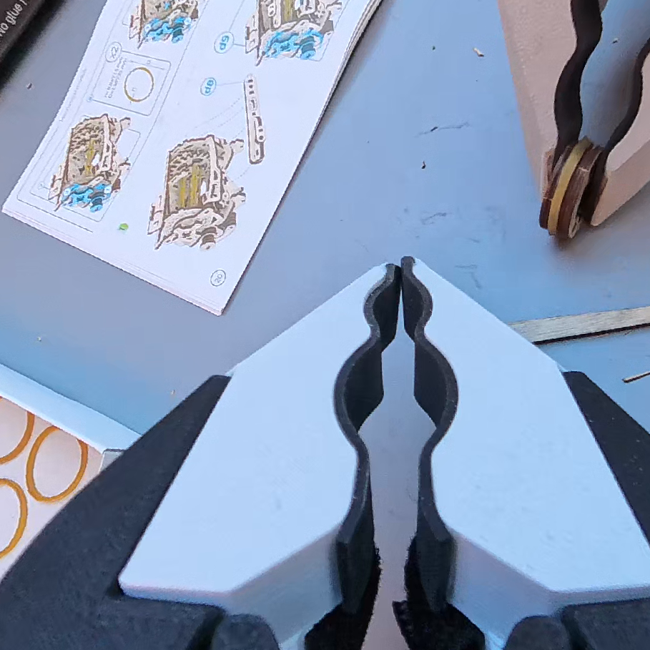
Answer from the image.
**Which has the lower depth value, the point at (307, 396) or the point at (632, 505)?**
The point at (632, 505) is closest.

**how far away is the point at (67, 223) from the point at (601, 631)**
The distance is about 26.0 cm.

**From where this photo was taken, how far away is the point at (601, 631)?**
The camera is 5.7 cm from the point at (601, 631).

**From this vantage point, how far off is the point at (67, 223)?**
26.5 cm or so.

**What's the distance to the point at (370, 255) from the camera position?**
Somewhere near 19.5 cm.

